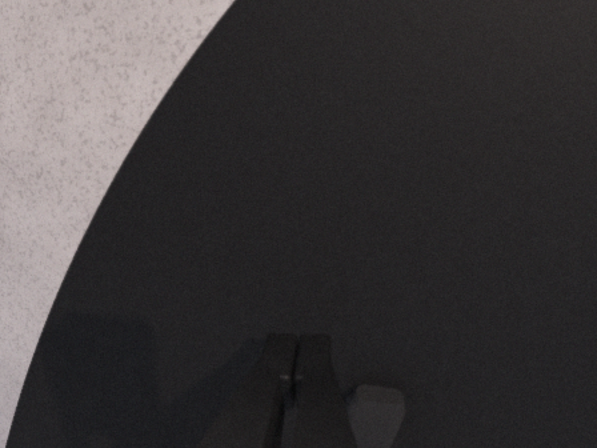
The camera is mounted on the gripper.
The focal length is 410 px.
Query: What is the Euclidean distance between the surface at column 36, row 312 and the plug at column 375, row 420, in m?
Result: It's about 0.137 meters.
Query: What is the Euclidean distance between the surface at column 408, row 152 and the surface at column 241, row 2, in m?
Result: It's about 0.058 meters.
Query: What is the Euclidean distance between the surface at column 89, row 364 and the surface at column 577, row 347, in m?
Result: It's about 0.187 meters.
Query: What is the Euclidean distance between the surface at column 420, row 255 and the surface at column 165, row 430, in m?
Result: It's about 0.131 meters.
